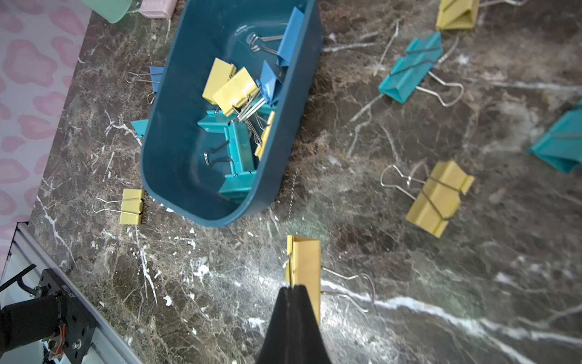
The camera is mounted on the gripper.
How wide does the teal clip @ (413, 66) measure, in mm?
26 mm
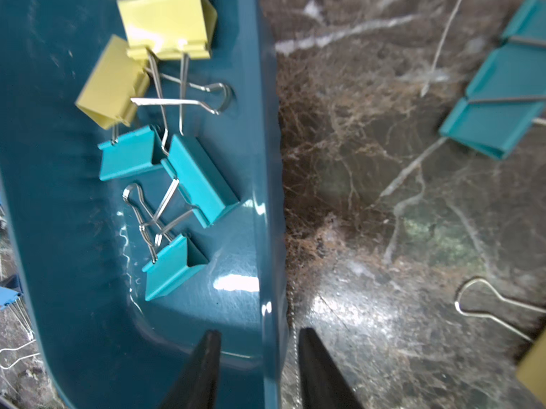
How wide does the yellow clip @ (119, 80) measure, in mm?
30 mm
